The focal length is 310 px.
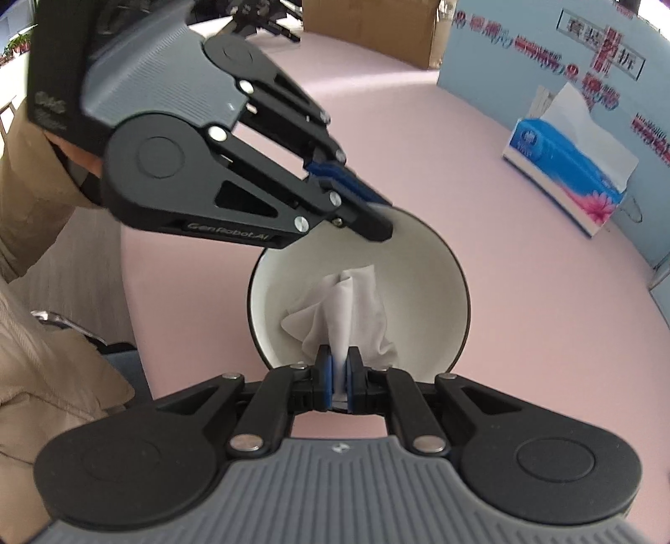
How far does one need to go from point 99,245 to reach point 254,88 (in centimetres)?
143.3

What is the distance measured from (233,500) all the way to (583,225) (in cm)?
38.7

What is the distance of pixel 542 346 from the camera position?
198 millimetres

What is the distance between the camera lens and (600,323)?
0.693 ft

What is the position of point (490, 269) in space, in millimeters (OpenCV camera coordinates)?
(125, -6, 234)

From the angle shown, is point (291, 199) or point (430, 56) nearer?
point (291, 199)

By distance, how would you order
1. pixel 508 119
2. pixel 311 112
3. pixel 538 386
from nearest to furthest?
pixel 311 112 < pixel 538 386 < pixel 508 119

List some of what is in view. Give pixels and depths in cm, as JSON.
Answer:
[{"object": "brown carton", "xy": [369, 29], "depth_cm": 51.6}, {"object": "bowl", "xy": [423, 268], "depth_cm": 15.3}, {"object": "crumpled white tissue", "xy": [344, 309], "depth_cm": 13.1}]

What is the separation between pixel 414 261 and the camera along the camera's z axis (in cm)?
15.5

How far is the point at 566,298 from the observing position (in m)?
0.224

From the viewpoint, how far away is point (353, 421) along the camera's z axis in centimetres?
16.7

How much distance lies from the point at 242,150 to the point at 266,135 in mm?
44

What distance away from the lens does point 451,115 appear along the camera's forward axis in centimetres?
38.4

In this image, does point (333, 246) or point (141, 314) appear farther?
point (141, 314)

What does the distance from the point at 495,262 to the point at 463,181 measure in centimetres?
10.4

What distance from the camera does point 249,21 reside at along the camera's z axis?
0.493 meters

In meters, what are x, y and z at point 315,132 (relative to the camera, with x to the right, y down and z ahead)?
(-0.011, -0.074, 0.148)

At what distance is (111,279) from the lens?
1018 millimetres
